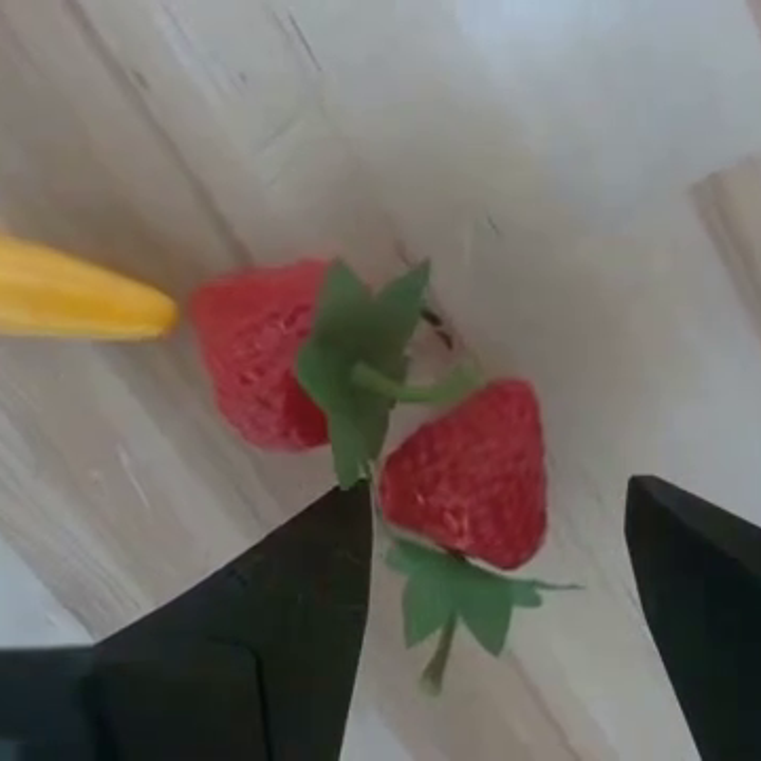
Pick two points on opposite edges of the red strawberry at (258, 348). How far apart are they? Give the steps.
Physical size: about 2.9 cm
Edge pixels: (258, 269), (258, 444)
Size in pixels = 444 - 269 = 175 px
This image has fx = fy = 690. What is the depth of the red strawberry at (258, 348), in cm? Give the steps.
Distance = focal length * physical size / size in pixels = 690 * 2.9 / 175 = 11.4 cm
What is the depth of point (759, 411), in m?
0.139
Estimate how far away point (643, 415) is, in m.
0.138
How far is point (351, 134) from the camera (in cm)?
12.0
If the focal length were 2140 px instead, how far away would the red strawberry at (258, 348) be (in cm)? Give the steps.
Distance = focal length * physical size / size in pixels = 2140 * 2.9 / 175 = 35.5 cm
